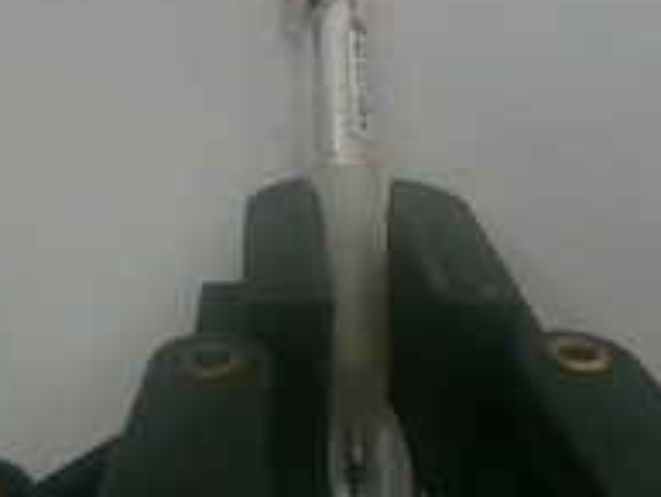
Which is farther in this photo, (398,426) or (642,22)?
(642,22)

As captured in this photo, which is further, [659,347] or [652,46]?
[652,46]

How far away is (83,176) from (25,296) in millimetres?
22

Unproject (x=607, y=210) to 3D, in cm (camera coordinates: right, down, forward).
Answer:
(4.4, -0.6, 12.0)

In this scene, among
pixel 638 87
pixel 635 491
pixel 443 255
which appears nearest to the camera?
pixel 635 491

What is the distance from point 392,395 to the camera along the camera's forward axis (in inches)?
3.49

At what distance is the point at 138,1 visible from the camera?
0.137 meters

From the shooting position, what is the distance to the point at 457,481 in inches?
3.19

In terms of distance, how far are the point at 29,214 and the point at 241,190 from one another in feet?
0.111

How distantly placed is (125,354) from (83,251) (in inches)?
0.73

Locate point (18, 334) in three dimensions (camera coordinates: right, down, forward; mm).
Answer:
(-45, 12, 106)

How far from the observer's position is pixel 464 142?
0.125m

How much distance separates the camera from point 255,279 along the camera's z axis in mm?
80

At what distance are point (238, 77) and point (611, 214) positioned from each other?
66 mm

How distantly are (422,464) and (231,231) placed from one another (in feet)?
0.163

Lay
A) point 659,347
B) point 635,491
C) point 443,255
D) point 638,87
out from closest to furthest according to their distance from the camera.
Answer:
point 635,491, point 443,255, point 659,347, point 638,87

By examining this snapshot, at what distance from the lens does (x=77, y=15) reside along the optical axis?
0.135m

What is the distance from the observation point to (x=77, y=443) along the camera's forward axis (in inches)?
3.93

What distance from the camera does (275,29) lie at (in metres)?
0.135

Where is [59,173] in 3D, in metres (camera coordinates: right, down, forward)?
(-0.044, -0.012, 0.119)

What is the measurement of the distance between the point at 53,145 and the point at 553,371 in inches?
3.48

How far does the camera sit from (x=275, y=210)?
94 mm

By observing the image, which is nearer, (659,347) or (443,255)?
(443,255)
